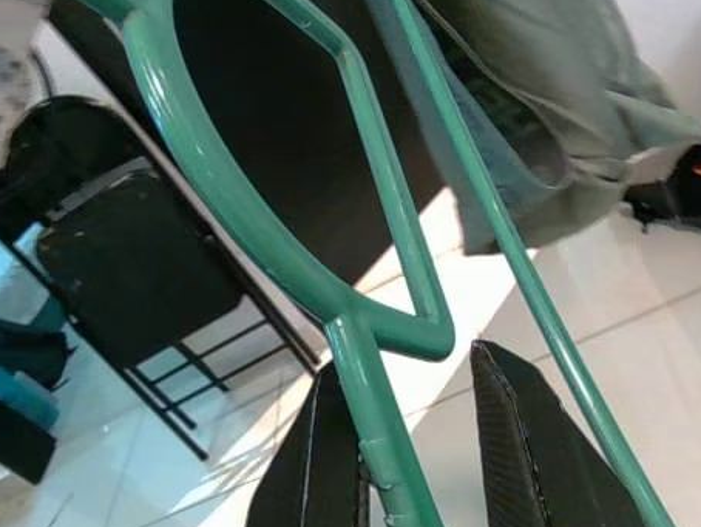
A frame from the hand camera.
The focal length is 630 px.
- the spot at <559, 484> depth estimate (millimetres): 72
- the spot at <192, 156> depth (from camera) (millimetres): 84
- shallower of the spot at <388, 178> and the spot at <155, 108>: spot at <155, 108>
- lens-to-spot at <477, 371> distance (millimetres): 103
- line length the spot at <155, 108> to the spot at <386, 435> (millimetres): 52
